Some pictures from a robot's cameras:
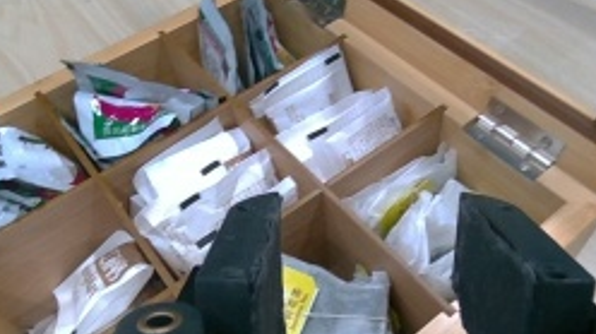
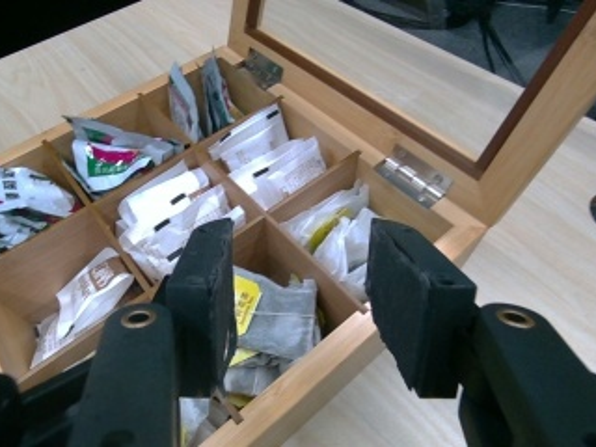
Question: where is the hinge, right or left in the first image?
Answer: right

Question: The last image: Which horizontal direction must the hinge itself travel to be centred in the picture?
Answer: left

